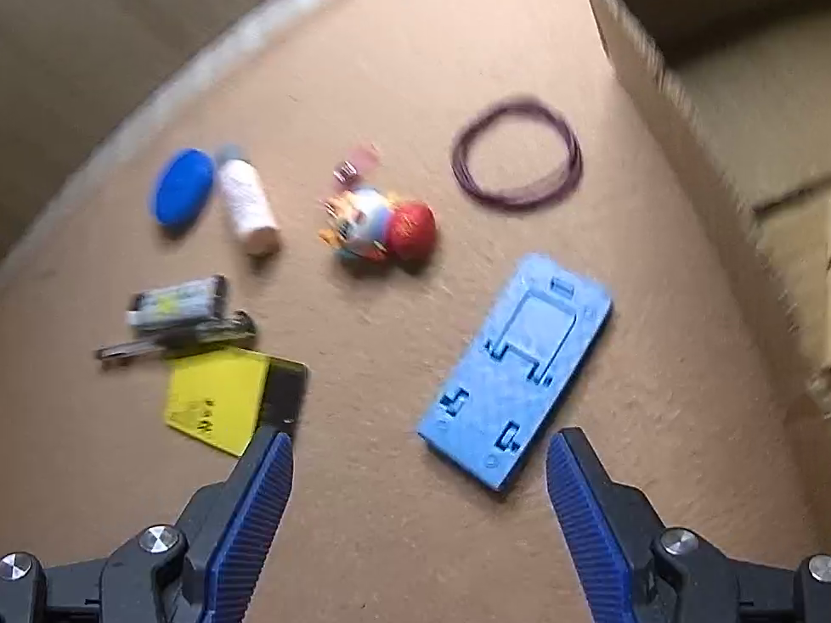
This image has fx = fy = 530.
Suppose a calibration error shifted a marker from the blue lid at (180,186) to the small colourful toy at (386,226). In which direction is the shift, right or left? Right.
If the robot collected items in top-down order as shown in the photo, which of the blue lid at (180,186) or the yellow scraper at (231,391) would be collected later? The yellow scraper.
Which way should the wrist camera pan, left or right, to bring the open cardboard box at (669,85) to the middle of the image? Right.
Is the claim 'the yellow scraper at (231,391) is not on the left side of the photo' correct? No.
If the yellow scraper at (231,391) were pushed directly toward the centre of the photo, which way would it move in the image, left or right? Right.
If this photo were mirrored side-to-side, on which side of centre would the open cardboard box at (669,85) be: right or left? Left.
